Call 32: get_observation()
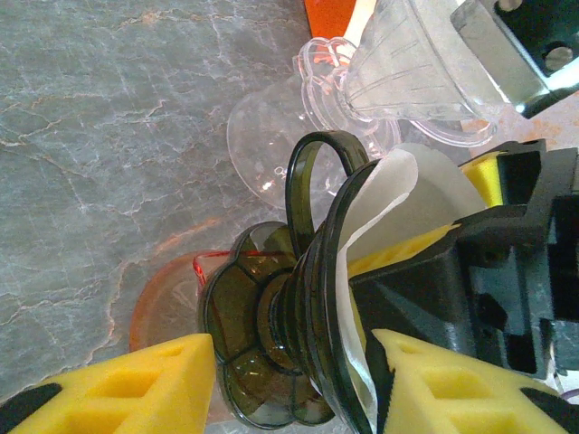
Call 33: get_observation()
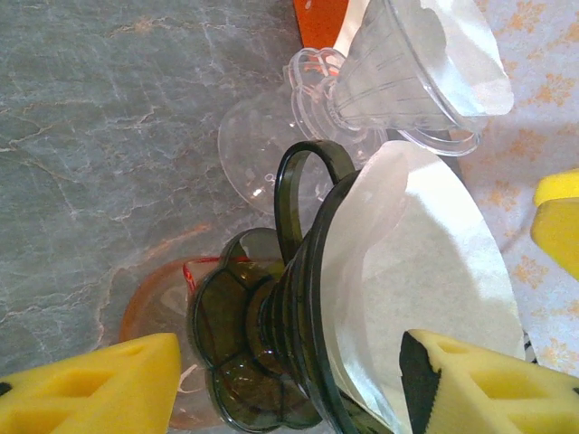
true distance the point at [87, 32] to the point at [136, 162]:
4in.
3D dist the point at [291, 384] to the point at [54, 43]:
10in.
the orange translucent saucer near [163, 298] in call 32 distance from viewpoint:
9in.
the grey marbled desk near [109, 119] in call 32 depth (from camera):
9in.
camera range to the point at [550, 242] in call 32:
4in.
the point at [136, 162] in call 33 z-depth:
10in.
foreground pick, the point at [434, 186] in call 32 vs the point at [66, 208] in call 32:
The point at [434, 186] in call 32.
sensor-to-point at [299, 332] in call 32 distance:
4in.
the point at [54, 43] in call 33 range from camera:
9in.
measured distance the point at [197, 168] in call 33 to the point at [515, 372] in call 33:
10in.
